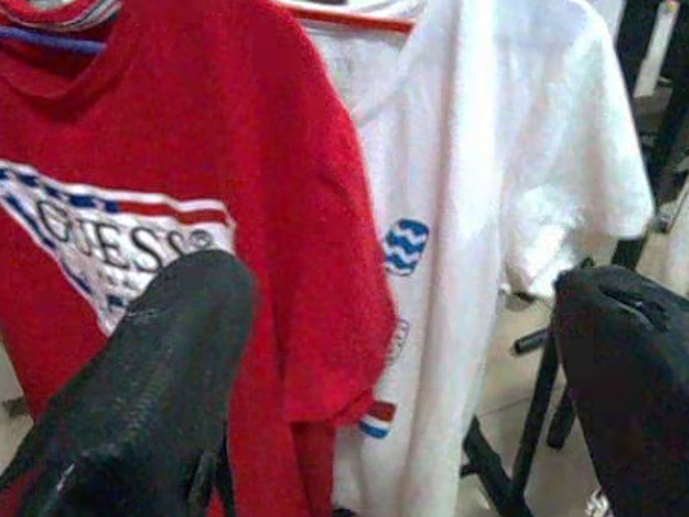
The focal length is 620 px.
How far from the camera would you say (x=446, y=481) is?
581 mm

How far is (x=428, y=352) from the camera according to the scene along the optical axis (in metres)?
0.503

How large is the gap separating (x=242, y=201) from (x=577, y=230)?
0.737 ft

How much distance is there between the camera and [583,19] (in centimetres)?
31.9

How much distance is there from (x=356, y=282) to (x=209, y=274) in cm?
25.5

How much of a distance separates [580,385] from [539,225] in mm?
340

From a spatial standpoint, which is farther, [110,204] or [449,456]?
[449,456]

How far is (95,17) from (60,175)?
0.397ft

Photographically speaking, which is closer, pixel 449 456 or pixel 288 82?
pixel 288 82

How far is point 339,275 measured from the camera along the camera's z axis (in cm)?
34.2

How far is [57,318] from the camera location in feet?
1.694

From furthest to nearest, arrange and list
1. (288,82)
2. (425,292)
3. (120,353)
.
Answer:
1. (425,292)
2. (288,82)
3. (120,353)

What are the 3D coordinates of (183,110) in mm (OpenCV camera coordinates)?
(-85, -78, 325)

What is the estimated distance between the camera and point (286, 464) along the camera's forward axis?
456 mm

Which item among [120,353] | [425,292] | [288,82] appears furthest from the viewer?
[425,292]

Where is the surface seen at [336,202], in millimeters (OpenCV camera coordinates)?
(-4, -28, 316)

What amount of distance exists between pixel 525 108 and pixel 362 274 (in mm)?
138

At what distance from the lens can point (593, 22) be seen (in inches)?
12.57

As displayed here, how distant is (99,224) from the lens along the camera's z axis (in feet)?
1.342

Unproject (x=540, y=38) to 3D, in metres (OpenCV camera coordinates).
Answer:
(0.107, -0.120, 0.333)

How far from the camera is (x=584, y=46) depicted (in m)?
0.326

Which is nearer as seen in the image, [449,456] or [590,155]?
[590,155]

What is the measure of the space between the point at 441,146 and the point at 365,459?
1.162 feet
